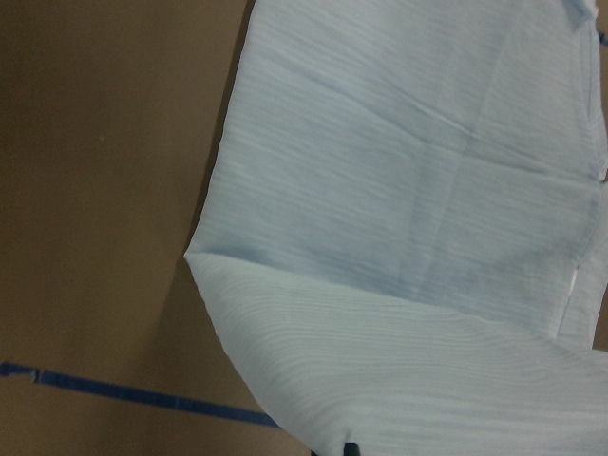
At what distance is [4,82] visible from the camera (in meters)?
0.294

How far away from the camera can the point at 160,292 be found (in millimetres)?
329

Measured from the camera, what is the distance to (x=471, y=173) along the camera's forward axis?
37.7cm

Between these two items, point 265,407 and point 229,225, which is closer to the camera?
point 265,407

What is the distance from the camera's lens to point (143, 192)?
320mm

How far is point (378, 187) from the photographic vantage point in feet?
1.179

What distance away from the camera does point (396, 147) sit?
0.360 meters

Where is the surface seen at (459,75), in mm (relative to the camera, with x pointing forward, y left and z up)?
(367, -128, 129)

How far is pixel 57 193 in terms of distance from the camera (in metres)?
0.307

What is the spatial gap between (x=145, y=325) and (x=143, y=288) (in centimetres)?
2.8

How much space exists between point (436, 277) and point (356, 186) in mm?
105

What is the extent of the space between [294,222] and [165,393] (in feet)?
0.534

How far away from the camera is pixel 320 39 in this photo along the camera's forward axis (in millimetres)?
339

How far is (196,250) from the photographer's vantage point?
32.5 centimetres

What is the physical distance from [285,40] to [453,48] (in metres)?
0.141

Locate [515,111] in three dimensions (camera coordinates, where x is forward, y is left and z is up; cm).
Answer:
(38.1, -18.2, 10.3)

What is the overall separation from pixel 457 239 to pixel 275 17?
0.759 feet

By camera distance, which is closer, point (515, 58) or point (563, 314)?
point (515, 58)

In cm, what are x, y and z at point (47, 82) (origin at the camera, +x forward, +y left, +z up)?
(30.0, 17.5, 10.1)

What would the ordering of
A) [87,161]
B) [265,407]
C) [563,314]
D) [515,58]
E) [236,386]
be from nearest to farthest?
1. [265,407]
2. [87,161]
3. [236,386]
4. [515,58]
5. [563,314]

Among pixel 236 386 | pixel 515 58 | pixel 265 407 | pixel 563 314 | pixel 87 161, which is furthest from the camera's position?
pixel 563 314

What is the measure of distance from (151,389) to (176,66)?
0.784 feet
